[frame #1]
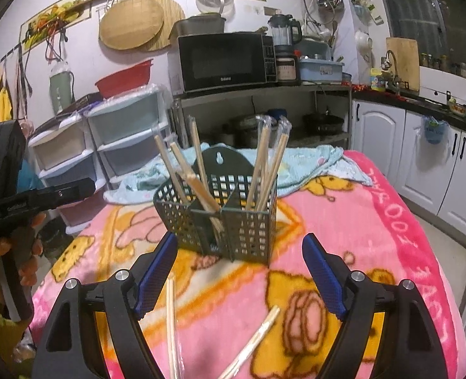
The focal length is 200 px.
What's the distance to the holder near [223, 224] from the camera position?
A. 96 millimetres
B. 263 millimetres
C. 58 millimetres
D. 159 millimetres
B
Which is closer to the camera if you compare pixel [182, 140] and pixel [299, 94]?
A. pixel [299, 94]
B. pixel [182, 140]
B
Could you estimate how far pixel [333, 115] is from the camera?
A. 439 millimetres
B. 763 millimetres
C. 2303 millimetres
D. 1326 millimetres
D
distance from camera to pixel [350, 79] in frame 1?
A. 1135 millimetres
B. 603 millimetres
A
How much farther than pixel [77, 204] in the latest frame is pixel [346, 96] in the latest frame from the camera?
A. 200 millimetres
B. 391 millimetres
B
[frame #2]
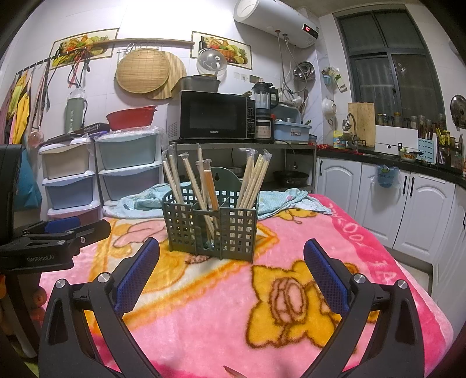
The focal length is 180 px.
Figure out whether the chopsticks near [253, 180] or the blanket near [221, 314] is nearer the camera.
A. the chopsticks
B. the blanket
B
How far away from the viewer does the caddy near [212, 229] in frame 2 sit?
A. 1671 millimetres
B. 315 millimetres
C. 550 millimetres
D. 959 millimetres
B
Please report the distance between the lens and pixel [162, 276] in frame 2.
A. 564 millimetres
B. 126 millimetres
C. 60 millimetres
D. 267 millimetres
D
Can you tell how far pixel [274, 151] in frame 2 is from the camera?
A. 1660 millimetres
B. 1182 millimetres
A
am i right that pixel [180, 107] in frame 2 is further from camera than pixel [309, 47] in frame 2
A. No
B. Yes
A
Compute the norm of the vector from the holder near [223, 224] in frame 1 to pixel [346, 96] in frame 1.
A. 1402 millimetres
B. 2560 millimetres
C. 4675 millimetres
A
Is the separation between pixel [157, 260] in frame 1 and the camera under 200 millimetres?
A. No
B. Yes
B
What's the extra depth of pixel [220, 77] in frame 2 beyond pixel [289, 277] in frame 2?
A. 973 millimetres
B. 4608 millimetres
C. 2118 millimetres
A
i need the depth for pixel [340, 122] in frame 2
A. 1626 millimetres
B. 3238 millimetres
A
